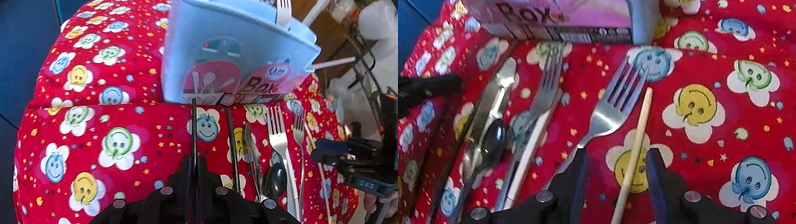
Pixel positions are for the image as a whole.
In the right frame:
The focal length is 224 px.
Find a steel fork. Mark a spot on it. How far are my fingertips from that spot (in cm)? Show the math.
Where the fingertips would meet: at (618, 159), depth ≈ 12.9 cm
Steel fork: at (611, 108), depth ≈ 14.9 cm
Ahead = object depth - fingertip depth = 14.9 - 12.9 = 2.0 cm
Right of the fingertips ≈ -0.4 cm
Down from the fingertips ≈ -3.0 cm
Straight-line distance = sqrt(ahead^2 + right^2 + down^2) = sqrt(2.0^2 + (-0.4)^2 + (-3.0)^2) = 3.6 cm
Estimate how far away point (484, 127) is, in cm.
16.3
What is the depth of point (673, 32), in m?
0.19
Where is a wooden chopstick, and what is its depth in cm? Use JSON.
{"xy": [634, 151], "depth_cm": 13.3}
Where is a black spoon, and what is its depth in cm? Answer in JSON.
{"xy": [492, 140], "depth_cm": 14.8}
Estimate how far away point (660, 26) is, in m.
0.20
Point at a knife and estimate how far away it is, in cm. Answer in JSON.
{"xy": [492, 96], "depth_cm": 17.3}
